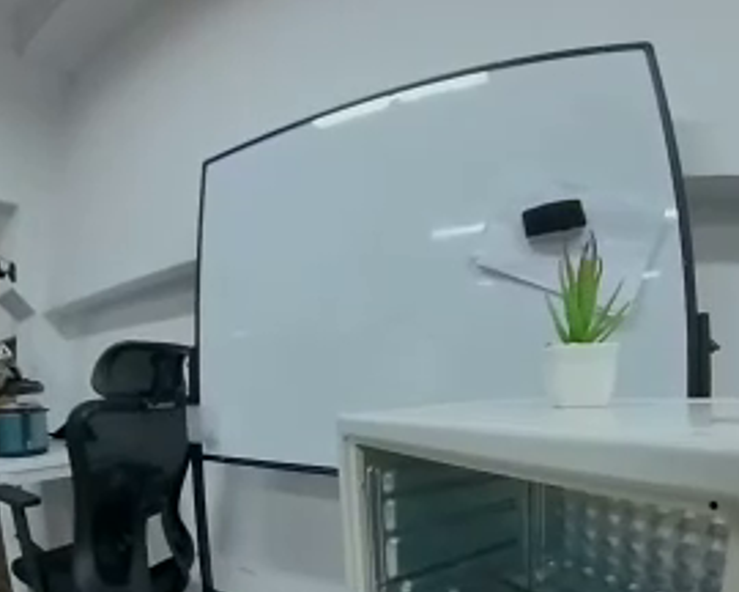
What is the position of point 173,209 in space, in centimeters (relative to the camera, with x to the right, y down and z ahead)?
(-74.9, -35.4, 156.1)

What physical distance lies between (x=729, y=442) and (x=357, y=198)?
90.3cm

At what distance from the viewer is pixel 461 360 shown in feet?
2.547

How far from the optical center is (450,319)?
0.801 m

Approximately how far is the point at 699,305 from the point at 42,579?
1987 mm

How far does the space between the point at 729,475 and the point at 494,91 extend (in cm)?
91.4

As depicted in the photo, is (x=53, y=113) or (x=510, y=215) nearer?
(x=510, y=215)

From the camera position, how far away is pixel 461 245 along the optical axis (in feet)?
2.689

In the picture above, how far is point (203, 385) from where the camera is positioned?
1.090 meters

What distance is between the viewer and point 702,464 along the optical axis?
0.103 meters

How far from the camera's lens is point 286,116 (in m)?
1.361

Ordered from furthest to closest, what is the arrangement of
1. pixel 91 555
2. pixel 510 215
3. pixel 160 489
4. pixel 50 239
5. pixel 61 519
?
pixel 50 239, pixel 61 519, pixel 160 489, pixel 91 555, pixel 510 215

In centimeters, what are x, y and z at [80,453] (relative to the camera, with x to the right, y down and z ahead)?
(-74.0, 35.9, 87.6)

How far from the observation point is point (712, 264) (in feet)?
2.720

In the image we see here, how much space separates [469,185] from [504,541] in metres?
0.665

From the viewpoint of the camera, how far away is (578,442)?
148 mm

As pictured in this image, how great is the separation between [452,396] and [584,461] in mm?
644

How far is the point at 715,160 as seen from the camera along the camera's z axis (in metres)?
0.754

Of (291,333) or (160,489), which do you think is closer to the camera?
(291,333)

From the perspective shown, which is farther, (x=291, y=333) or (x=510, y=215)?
(x=291, y=333)

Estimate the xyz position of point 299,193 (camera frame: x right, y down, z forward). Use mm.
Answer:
(-171, -256, 1037)

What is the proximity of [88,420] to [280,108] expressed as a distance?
111.4 centimetres

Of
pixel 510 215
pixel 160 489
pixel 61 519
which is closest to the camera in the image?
pixel 510 215
